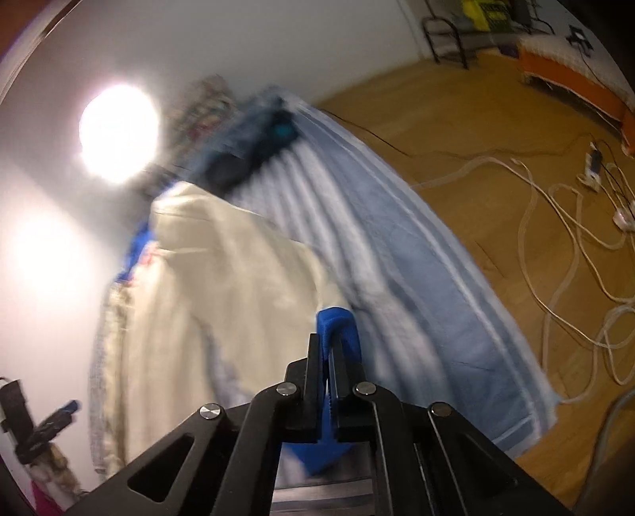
Query: How far does the camera sit from point (279, 145) in inches?
Result: 15.0 inches.
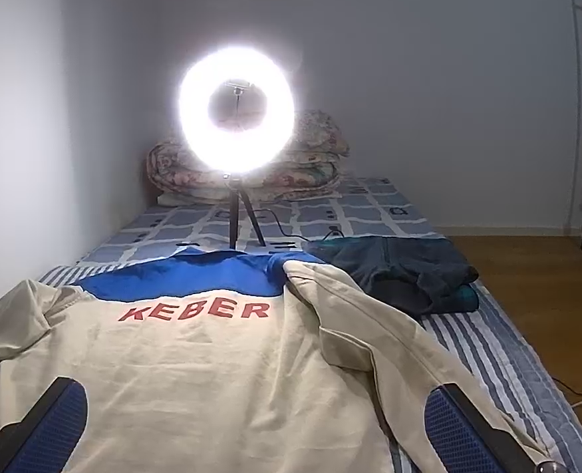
Query: How far does the camera sit from point (134, 179) in inches?
Result: 57.6 inches.
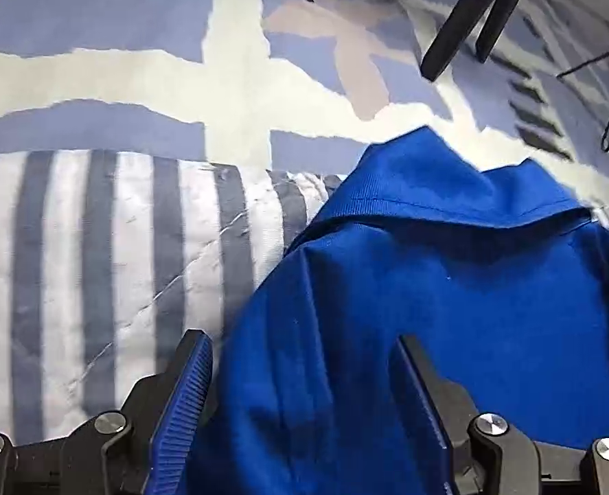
Query: How far does the camera sit from point (449, 408) in inches?
Result: 3.3 inches.
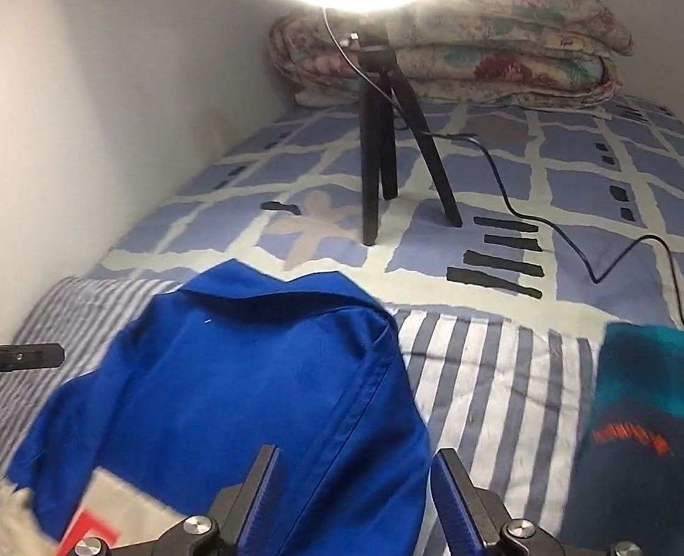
Query: How far does the camera sit from point (615, 403) in inches?
Result: 4.8 inches.
